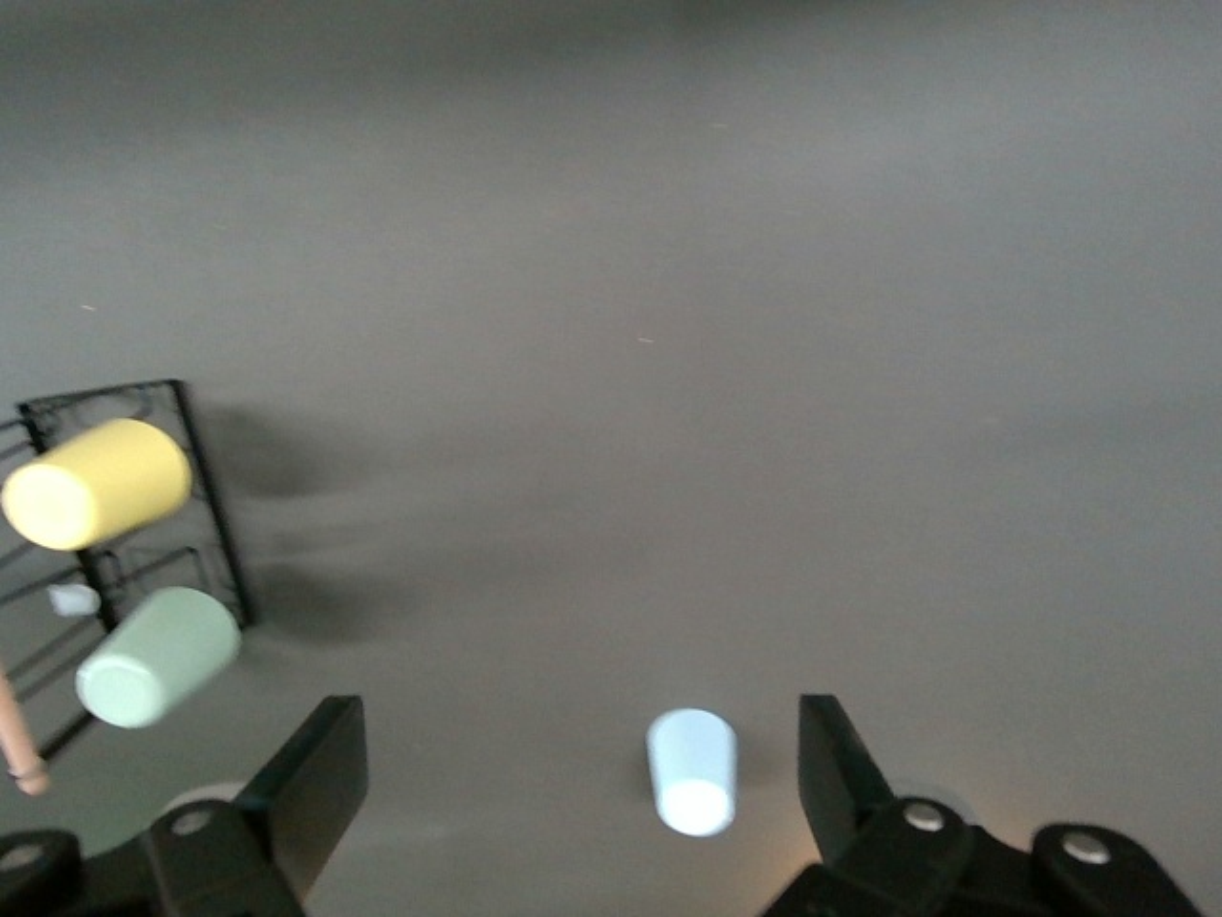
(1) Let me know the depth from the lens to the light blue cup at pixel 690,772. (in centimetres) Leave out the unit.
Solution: 60.9
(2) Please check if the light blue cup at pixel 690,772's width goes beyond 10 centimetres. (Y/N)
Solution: N
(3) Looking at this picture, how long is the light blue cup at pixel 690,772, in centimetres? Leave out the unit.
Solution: 10.5
